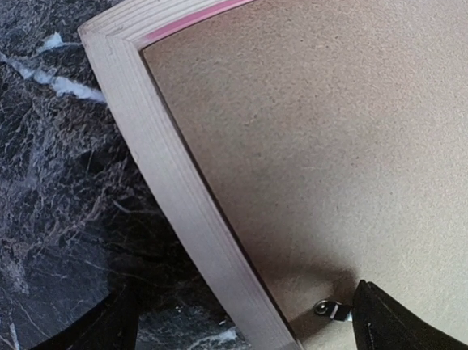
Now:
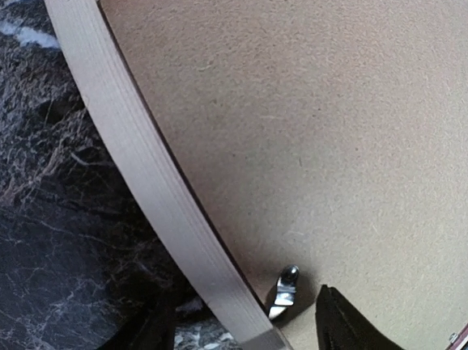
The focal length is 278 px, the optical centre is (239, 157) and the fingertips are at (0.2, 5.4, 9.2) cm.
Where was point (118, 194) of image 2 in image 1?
[160, 239]
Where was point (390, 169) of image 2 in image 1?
[422, 209]
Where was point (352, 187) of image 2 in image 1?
[385, 228]
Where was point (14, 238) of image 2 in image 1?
[59, 273]
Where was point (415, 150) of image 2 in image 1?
[447, 189]
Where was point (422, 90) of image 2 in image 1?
[457, 129]
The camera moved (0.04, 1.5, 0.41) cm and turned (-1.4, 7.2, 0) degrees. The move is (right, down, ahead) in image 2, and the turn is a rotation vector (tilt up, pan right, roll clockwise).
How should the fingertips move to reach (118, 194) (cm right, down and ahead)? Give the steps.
Match in image 1: (160, 239)
Lens distortion: large, but it mostly cancels out here
Without the rotation = (160, 239) rotated by (1.4, -7.2, 0) degrees = (121, 235)
Shift in y = 235 - 194 = 41 px
Pixels from centre = 235 - 157 = 78 px
Depth = (focal length * move down - pixels from centre * move ahead) / shift = (278 * 1.5 - 78 * 0.41) / 41 = (417 - 31.98) / 41 = 385.02 / 41 = 9.4 cm
Right of the camera ≈ -4.4 cm
Down from the camera ≈ 1.4 cm
From the fingertips = (right, down, depth) - fingertips = (-4.4, 1.4, 9.4) - (0.2, 5.4, 9.2) = (-4.6, -4.0, 0.2) cm
Is that point where the fingertips would close? no
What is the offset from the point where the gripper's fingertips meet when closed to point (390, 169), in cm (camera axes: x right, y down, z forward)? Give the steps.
Match in image 1: (422, 209)
Lens distortion: too large to triangulate
Depth by eye ≈ 10.5 cm
Right of the camera ≈ 6.4 cm
Down from the camera ≈ 0.5 cm
From the fingertips = (right, down, depth) - fingertips = (6.4, 0.5, 10.5) - (0.2, 5.4, 9.2) = (6.2, -4.9, 1.3) cm
Is that point where the fingertips would close? no
